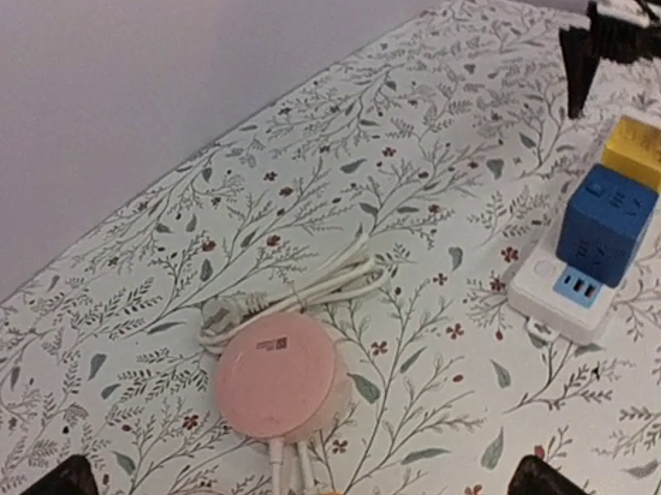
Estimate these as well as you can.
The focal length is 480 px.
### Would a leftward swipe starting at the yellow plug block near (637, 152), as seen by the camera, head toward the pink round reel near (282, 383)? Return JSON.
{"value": "yes"}

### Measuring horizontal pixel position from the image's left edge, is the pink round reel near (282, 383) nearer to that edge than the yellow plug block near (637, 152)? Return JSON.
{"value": "yes"}

